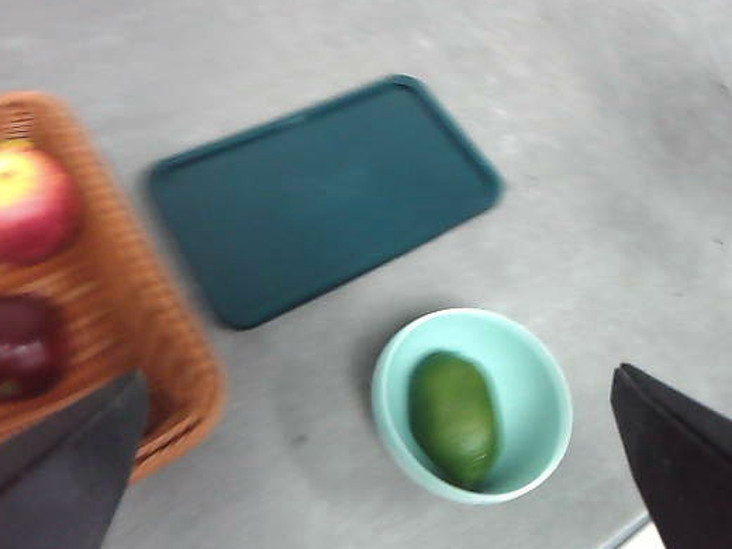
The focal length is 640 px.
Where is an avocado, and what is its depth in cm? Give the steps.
Pixel: (451, 406)
Opposite edges: (410, 420), (496, 420)
Size in pixels = 496 − 410 = 86 px
True size ≈ 5.5 cm
Depth = focal length × true size ÷ size in pixels = 640 × 5.5 ÷ 86 = 40.9 cm
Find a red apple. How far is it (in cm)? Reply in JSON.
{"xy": [20, 203], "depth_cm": 40.5}
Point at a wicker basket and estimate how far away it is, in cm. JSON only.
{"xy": [128, 321], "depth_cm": 43.0}
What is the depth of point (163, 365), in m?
0.405
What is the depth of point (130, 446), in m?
0.116
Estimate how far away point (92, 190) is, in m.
0.432
